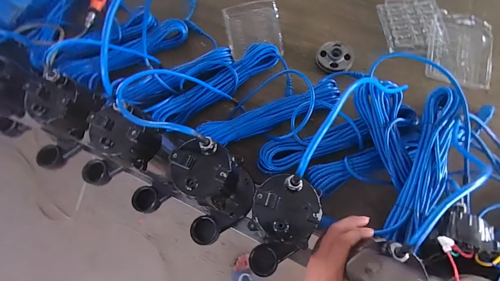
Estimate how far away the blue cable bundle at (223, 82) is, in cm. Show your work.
Edge pixels: (162, 121), (276, 47)
Real size ≈ 33.3 cm
Size in pixels = √((276 − 162)² + (121 − 47)²) = 136 px
Focal length ≈ 270 px
Distance from the camera = focal length × real size ÷ size in pixels = 270 × 33.3 ÷ 136 = 66.1 cm
